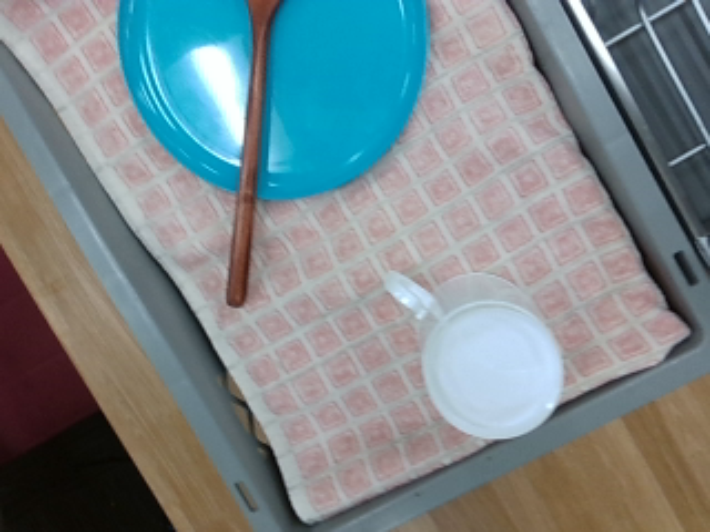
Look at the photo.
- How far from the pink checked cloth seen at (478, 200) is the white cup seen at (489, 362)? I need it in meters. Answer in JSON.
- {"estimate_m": 0.105}
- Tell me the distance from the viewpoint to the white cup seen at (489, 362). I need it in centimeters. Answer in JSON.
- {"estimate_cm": 33.1}
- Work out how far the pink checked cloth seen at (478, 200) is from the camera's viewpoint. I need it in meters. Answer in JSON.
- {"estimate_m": 0.392}
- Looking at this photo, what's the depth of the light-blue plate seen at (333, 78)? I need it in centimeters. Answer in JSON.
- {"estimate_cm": 38.7}
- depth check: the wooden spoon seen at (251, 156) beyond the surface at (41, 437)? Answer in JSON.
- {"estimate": false}
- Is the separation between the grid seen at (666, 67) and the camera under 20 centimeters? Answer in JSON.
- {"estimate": false}
